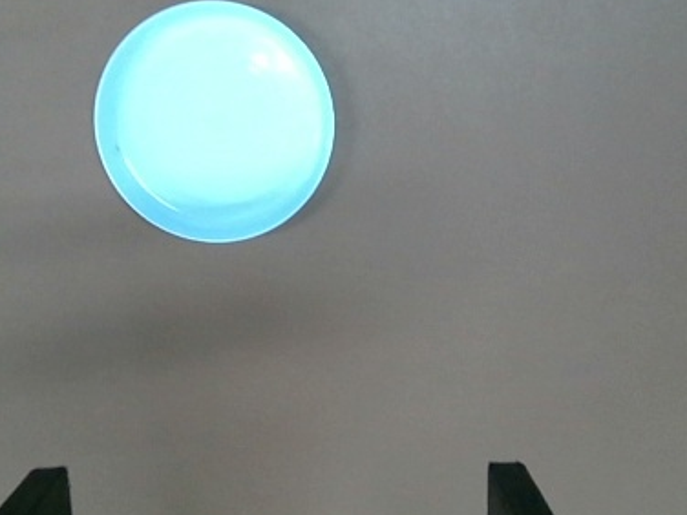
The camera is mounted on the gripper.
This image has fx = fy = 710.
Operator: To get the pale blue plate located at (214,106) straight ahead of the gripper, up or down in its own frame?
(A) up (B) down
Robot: A
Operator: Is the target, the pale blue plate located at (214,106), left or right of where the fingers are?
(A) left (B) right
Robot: A
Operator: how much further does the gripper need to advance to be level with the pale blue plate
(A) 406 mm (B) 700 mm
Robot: A
